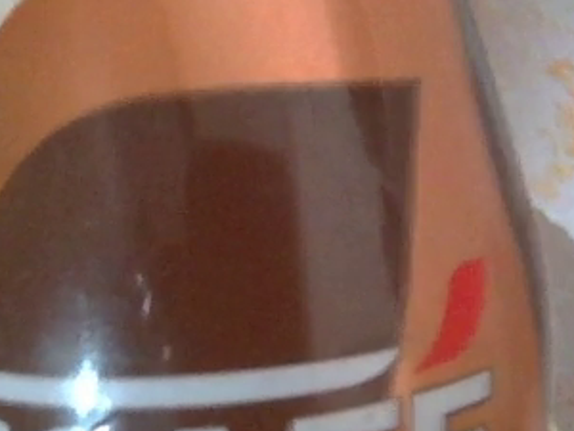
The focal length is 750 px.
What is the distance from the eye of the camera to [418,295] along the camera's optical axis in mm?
59

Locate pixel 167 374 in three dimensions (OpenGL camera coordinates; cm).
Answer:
(-0.9, -1.2, -5.5)

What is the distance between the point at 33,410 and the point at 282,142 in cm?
2.8

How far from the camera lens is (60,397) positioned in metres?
0.057

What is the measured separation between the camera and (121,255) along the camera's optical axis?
56mm

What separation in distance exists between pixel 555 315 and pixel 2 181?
33.5 cm

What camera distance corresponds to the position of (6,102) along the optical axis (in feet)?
0.199

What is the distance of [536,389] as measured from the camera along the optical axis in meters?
0.064

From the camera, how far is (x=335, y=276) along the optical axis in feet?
0.187

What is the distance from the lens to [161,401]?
0.182ft

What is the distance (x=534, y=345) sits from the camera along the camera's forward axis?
6.4cm

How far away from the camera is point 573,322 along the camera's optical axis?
0.354 meters

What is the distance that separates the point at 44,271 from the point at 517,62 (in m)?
0.293

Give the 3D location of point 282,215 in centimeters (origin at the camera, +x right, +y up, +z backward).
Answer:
(0.0, 0.0, -5.7)

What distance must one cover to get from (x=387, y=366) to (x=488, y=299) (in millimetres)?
10

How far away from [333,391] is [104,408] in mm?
17

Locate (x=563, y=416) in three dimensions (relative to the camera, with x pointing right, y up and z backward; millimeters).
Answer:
(134, -97, -378)

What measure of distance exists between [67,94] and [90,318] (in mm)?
18
